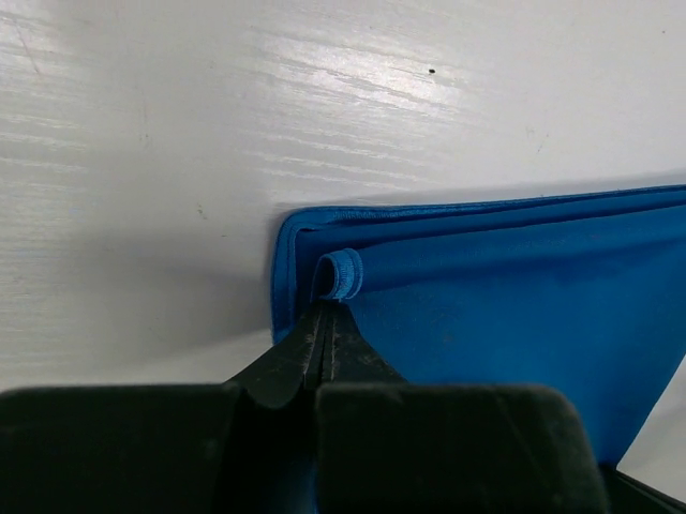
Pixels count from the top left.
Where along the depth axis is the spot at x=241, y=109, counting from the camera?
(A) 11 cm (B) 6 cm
A
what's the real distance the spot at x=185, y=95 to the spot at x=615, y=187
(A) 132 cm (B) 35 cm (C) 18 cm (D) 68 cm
C
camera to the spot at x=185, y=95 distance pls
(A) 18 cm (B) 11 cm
B
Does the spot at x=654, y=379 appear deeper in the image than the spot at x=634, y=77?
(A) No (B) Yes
B
